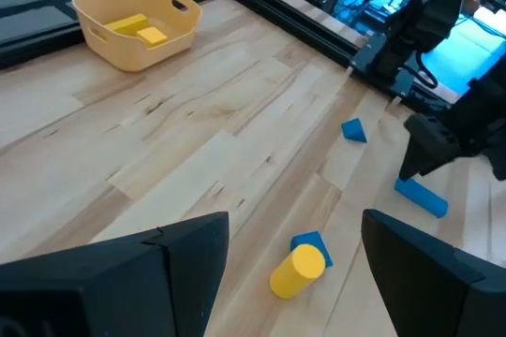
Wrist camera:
Making a collage where they overlap and the real depth order is kept, which of the blue block at 409,187 or the yellow cylinder at 300,270 goes in front?
The yellow cylinder
In a depth map from this camera where larger values mean farther, would the yellow cylinder at 300,270 have a larger value than the yellow block at 153,36?
No
If this picture were rotated 90 degrees counterclockwise, which of the yellow block at 153,36 or the yellow cylinder at 300,270 would be further left?
The yellow block
Trimming the image from the bottom edge upward, which of the blue block at 409,187 or the yellow cylinder at 300,270 stays visible longer?
The blue block
Which is horizontally closer to the image's left edge, the yellow cylinder at 300,270 or the blue block at 409,187?
The yellow cylinder
If you guide a person facing the camera toward the blue block at 409,187 by clock directions, with 12 straight ahead, is it closer to 9 o'clock or 3 o'clock?
9 o'clock
